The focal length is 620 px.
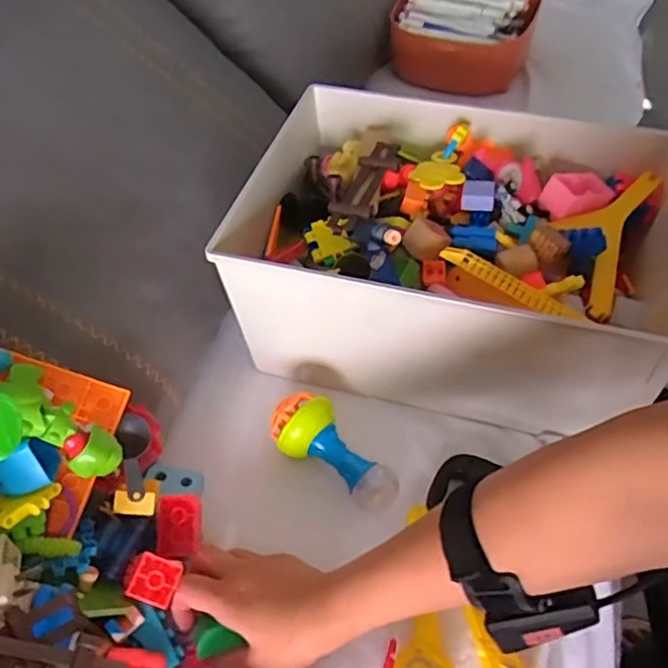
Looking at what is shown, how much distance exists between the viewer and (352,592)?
40.6cm

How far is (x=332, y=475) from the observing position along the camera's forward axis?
21.99 inches

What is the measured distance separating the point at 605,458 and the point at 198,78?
619 millimetres

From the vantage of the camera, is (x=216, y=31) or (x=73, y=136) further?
(x=216, y=31)

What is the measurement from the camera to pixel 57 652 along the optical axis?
0.38m

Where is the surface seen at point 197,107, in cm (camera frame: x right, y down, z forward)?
(-15.4, -25.6, 70.4)

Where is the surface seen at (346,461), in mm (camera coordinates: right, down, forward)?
(12, 114, 557)

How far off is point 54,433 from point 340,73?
2.622ft

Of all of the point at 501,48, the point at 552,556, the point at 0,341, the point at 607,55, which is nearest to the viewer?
the point at 552,556

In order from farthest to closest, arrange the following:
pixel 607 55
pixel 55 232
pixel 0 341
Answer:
pixel 607 55
pixel 55 232
pixel 0 341

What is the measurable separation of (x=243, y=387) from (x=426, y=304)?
238 mm

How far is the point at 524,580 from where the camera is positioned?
0.35 m

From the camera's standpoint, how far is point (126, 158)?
2.033 ft

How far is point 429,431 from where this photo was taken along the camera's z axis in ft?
1.99

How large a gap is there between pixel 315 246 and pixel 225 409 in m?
0.18

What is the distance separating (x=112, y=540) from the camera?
50.3 cm

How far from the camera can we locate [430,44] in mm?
969

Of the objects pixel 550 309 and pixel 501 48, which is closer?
pixel 550 309

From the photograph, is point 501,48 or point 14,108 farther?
point 501,48

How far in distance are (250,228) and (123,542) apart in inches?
12.30

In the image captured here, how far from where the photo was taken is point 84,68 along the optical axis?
2.032 ft

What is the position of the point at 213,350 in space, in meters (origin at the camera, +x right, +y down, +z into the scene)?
(-0.127, 0.018, 0.656)

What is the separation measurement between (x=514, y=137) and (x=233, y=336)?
1.232 feet
